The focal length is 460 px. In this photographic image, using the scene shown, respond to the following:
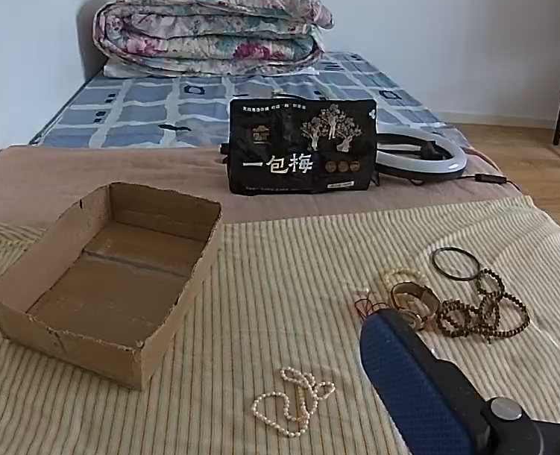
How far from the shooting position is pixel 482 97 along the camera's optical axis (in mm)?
2101

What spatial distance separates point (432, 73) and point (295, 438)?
198.4cm

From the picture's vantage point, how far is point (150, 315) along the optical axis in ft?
1.532

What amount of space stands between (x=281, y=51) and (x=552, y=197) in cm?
115.2

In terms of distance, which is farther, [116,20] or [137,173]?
[116,20]

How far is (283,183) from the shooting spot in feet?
2.380

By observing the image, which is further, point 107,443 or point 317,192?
point 317,192

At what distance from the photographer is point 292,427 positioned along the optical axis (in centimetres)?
37.9

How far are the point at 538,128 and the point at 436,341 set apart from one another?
7.324ft

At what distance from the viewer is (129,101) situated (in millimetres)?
1126

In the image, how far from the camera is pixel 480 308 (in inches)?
20.05

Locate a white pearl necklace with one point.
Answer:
[293,401]

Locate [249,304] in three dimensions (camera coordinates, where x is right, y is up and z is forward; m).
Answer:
(-0.032, -0.085, 0.507)

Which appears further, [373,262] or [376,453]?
[373,262]

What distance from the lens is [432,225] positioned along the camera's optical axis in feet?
2.210

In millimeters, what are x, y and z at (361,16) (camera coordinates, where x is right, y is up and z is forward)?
(387, 878, 1815)

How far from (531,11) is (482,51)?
38.0cm

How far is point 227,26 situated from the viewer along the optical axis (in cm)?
131.3
